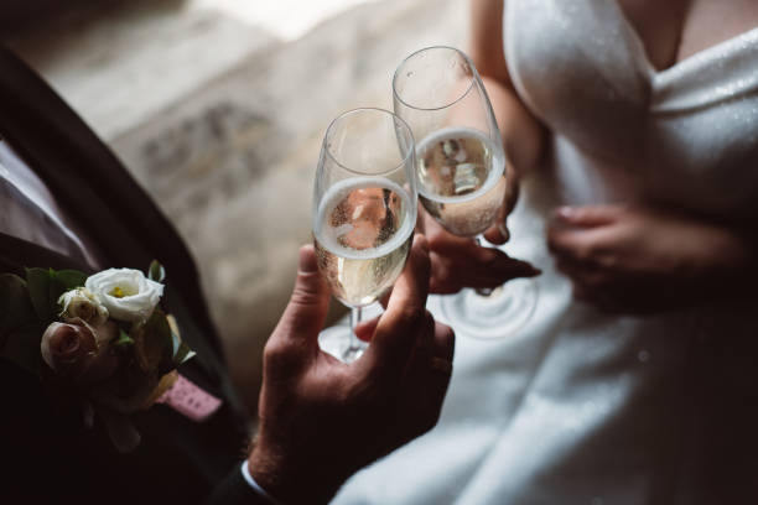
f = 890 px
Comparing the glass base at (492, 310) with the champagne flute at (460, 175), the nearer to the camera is the champagne flute.
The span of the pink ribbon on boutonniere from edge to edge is 21 millimeters.
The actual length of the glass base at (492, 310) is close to 67 millimeters.
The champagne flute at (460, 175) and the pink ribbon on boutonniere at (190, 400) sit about 215 millimeters from each other.
